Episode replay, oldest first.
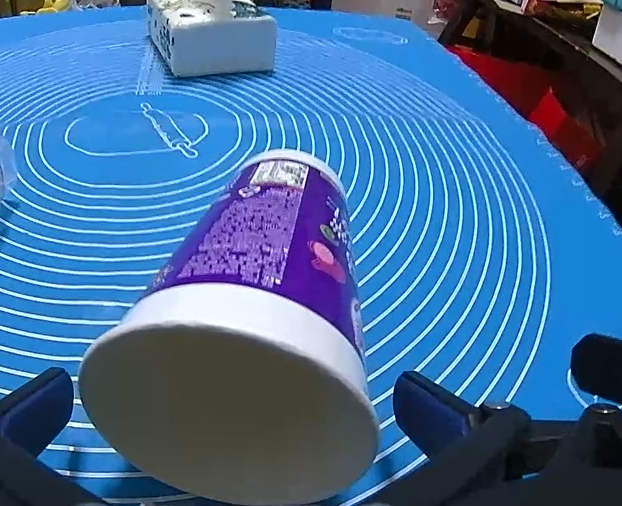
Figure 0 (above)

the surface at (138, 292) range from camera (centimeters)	20.3
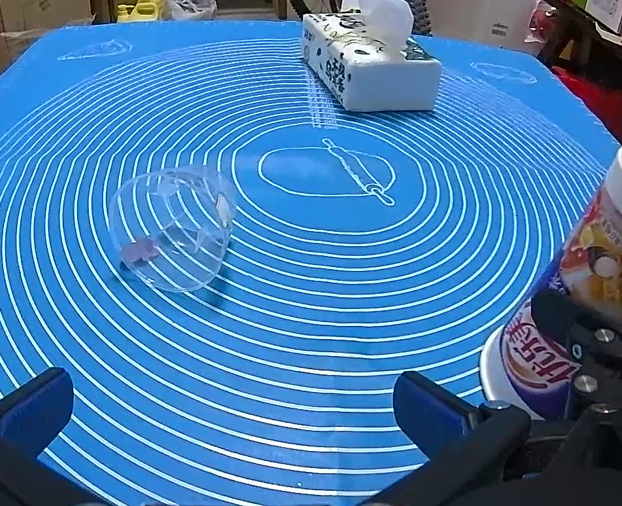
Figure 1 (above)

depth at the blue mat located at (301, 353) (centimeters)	22.6
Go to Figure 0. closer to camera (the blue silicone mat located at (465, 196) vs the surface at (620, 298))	surface at (620, 298)
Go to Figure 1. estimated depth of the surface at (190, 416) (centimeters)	19.5
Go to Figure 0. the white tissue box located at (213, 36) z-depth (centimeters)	35.6
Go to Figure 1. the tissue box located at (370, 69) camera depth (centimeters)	37.7
